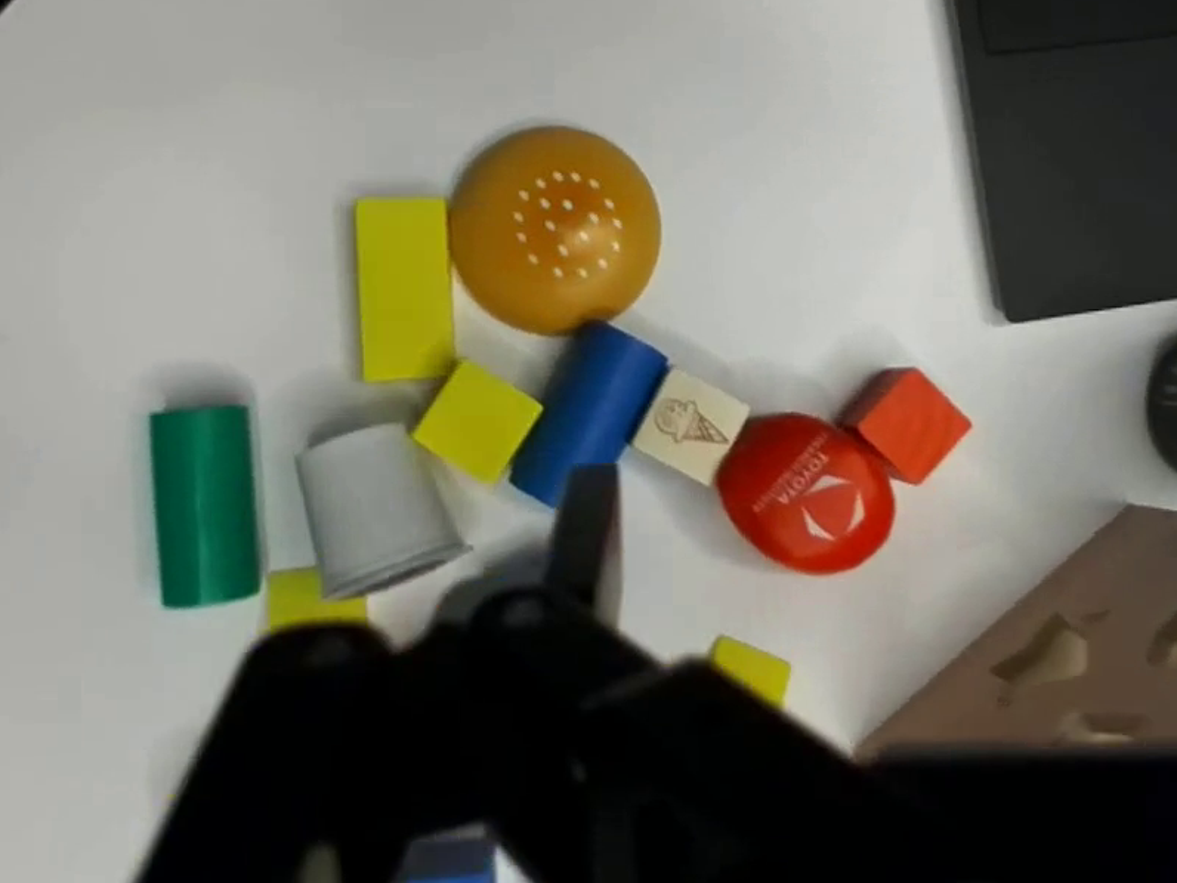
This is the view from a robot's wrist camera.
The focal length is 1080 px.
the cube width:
3.0 cm.
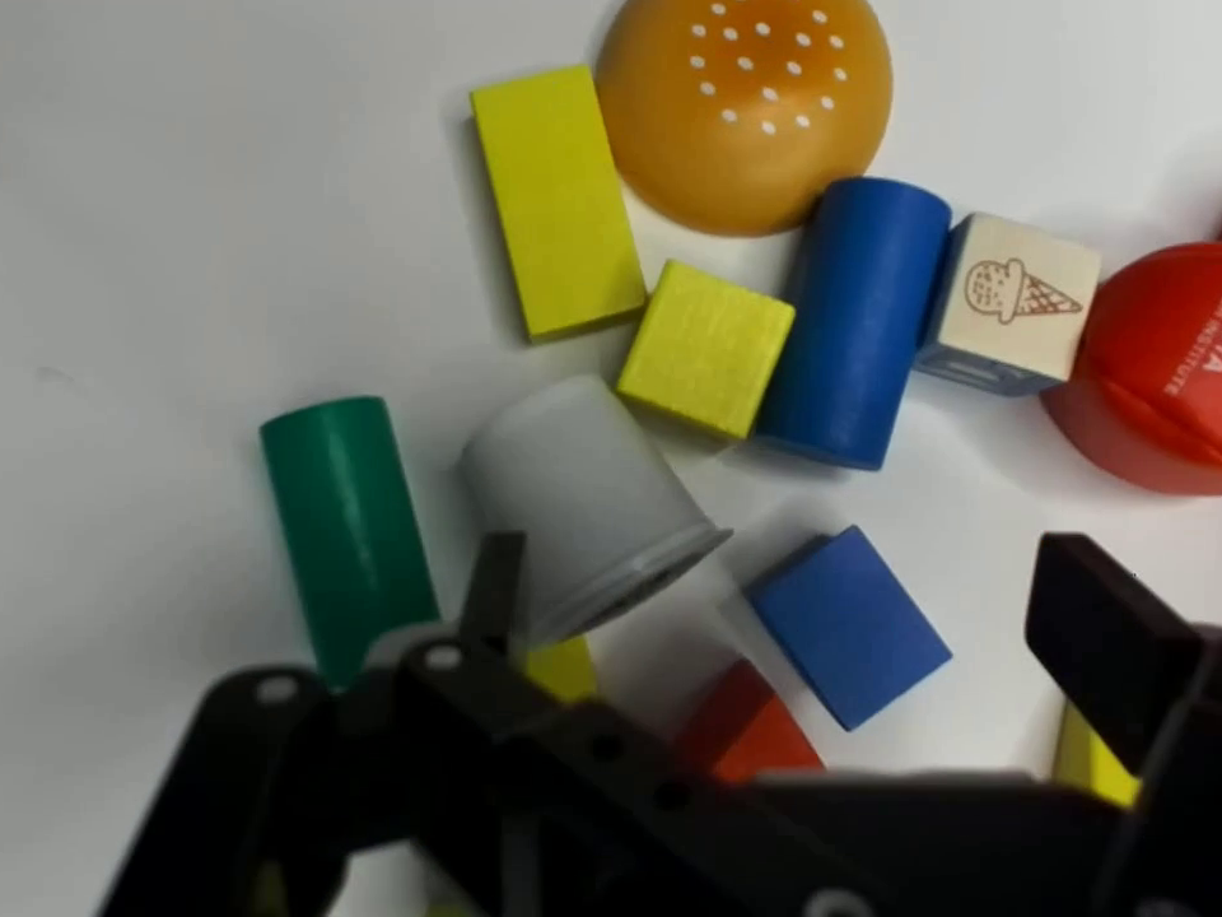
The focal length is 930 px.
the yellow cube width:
3.2 cm.
